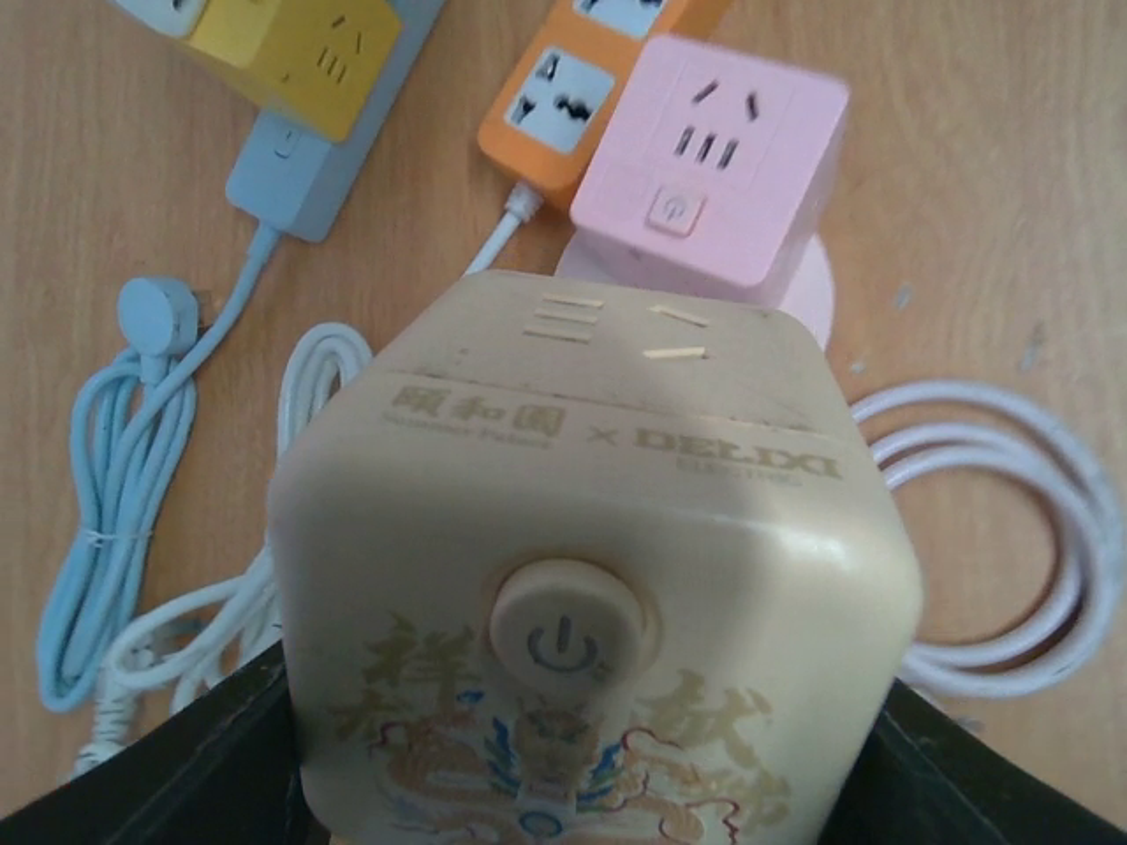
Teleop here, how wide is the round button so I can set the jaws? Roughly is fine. Approx. 13 millimetres.
